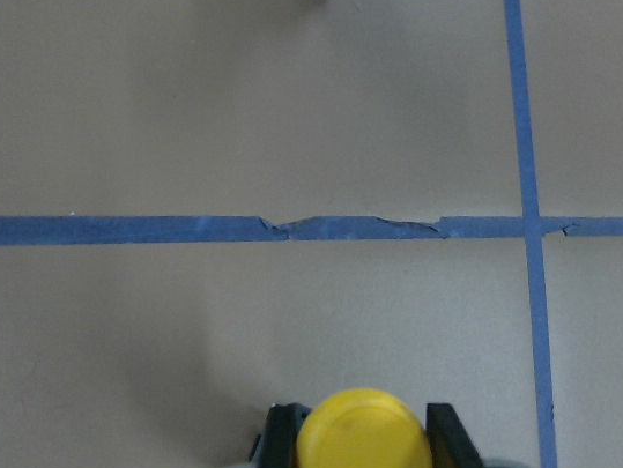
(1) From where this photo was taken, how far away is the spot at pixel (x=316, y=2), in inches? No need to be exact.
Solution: 9 inches
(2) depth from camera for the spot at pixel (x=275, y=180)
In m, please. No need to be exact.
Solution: 0.22 meters
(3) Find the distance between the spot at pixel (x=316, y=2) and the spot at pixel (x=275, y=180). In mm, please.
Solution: 80 millimeters
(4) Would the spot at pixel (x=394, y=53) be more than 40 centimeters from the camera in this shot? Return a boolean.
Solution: false
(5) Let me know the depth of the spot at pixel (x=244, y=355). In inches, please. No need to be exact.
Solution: 8 inches
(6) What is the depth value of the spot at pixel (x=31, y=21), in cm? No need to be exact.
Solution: 19 centimeters
